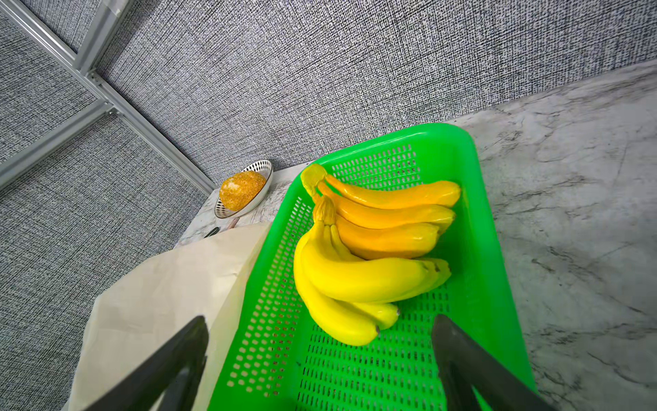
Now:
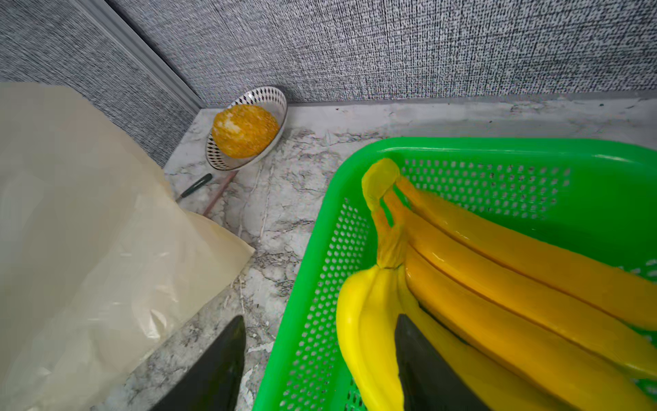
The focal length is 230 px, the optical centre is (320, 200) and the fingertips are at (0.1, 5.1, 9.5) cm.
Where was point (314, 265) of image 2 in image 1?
[276, 235]
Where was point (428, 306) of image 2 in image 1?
[354, 249]
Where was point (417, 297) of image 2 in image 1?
[348, 246]
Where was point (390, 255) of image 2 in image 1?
[318, 211]
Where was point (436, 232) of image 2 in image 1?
[355, 204]
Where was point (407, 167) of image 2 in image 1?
[335, 172]
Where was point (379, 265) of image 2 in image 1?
[315, 222]
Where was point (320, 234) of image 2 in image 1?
[281, 217]
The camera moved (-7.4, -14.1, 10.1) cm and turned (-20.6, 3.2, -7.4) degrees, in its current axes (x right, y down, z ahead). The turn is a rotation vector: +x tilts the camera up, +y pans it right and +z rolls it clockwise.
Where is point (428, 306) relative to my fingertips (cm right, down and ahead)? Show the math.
Match in image 1: (354, 249)
Lens distortion: small
Without the rotation = (354, 249) rotated by (20.6, -3.2, 7.4) degrees = (339, 169)
Disparity in y = 169 - 306 = -137 px
Pixels from centre = 169 - 200 = -31 px
Depth = (focal length × move down - pixels from centre × move ahead) / disparity = (230 × (-14.1) - (-31) × 10.1) / (-137) = (-3243 - (-313.1)) / (-137) = -2929.9 / (-137) = 21.4 cm
Right of the camera ≈ 10.2 cm
Down from the camera ≈ 9.2 cm
From the fingertips = (right, down, depth) - fingertips = (10.2, 9.2, 21.4) - (0.1, 5.1, 9.5) = (10.1, 4.1, 11.9) cm
Between the fingers? no
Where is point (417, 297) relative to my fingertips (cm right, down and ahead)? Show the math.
Match in image 1: (348, 246)
Lens distortion: small
Without the rotation = (348, 246) rotated by (20.6, -3.2, 7.4) degrees = (334, 165)
Disparity in y = 165 - 297 = -132 px
Pixels from centre = 165 - 200 = -35 px
Depth = (focal length × move down - pixels from centre × move ahead) / disparity = (230 × (-14.1) - (-35) × 10.1) / (-132) = (-3243 - (-353.5)) / (-132) = -2889.5 / (-132) = 21.9 cm
Right of the camera ≈ 9.3 cm
Down from the camera ≈ 8.7 cm
From the fingertips = (right, down, depth) - fingertips = (9.3, 8.7, 21.9) - (0.1, 5.1, 9.5) = (9.2, 3.6, 12.4) cm
Between the fingers? no
